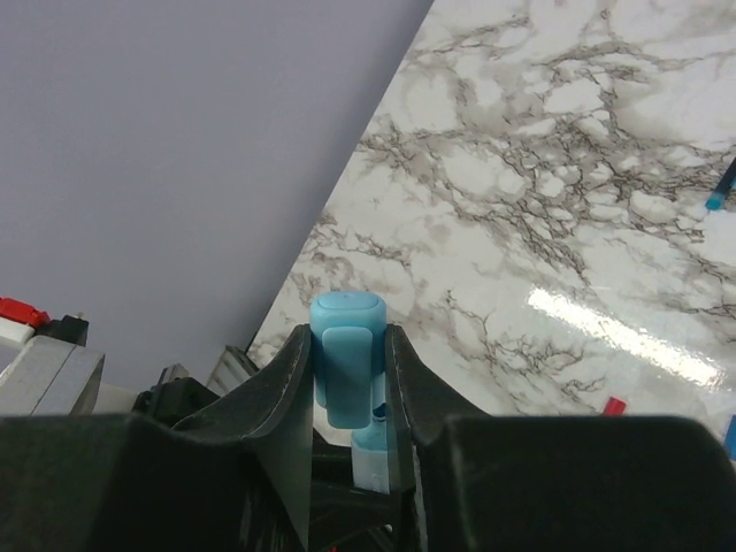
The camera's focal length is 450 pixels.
Q1. Is the camera more than 0.33 meters away from point (77, 268)? Answer yes or no.
A1. Yes

Q2. How much distance separates the camera from point (99, 398)? Answer in a sentence.
A2. I'd estimate 0.187 meters.

Q3. Does point (239, 535) lie farther from the camera than point (478, 342)? Answer yes or no.
A3. No

Q4. Does point (54, 136) lie farther from the camera than point (276, 411)? Answer yes or no.
A4. Yes

Q5. What depth does the camera see point (688, 38) at? Tell me briefly.
A5. Roughly 0.403 meters from the viewpoint.

Q6. Give an estimate of the distance between point (276, 411) and point (239, 535). Tell me briefly.
A6. Roughly 0.022 meters.

